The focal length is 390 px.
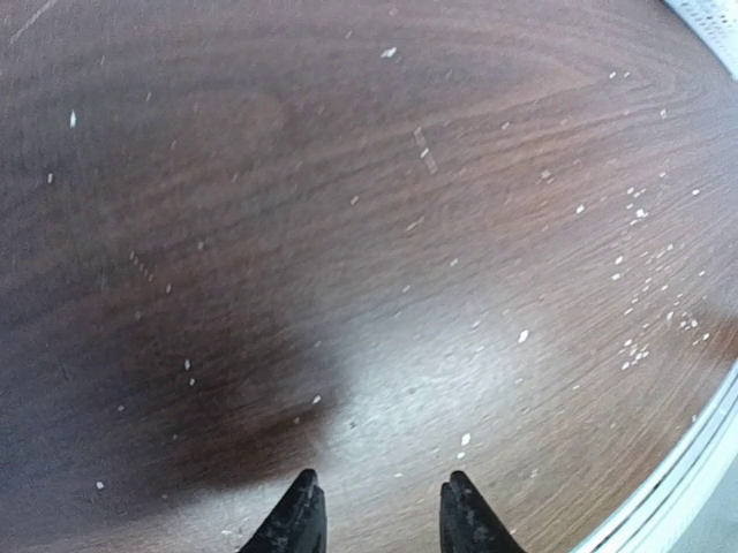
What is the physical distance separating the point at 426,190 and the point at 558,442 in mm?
140

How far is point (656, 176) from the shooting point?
0.678 feet

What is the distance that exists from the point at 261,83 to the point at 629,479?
0.987 feet

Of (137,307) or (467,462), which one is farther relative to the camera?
(467,462)

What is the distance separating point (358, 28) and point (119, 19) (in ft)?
0.311

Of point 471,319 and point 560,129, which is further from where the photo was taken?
point 560,129

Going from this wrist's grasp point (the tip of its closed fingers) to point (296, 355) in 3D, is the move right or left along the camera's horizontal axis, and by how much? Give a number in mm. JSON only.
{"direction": "left", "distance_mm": 28}

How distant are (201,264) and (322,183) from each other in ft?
0.160

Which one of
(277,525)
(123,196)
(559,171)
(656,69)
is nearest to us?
(277,525)

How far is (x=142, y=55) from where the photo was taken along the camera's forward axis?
0.103 metres

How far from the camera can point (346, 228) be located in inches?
5.20

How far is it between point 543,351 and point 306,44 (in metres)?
0.164

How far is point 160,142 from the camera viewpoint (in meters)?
0.108

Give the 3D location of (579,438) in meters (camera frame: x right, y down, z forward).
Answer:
(0.107, 0.080, 0.178)

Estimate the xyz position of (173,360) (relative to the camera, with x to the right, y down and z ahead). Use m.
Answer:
(-0.066, 0.023, 0.111)

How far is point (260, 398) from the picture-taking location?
12.1 centimetres

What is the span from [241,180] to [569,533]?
24.9 cm

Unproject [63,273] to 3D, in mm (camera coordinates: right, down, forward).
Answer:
(-102, -5, 97)

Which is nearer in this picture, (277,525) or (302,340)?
(277,525)

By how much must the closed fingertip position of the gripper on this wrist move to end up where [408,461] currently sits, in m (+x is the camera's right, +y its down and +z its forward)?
(0.011, 0.015, 0.048)

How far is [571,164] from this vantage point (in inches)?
6.82

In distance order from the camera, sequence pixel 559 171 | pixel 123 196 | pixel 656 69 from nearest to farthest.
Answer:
1. pixel 123 196
2. pixel 559 171
3. pixel 656 69

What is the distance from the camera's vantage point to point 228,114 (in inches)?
4.58

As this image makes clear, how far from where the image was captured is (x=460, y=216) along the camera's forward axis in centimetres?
14.8

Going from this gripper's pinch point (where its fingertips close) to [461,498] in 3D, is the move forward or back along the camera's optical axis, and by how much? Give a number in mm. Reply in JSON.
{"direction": "back", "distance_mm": 17}

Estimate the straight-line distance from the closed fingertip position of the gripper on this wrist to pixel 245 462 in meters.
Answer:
0.054

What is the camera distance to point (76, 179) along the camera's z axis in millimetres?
98
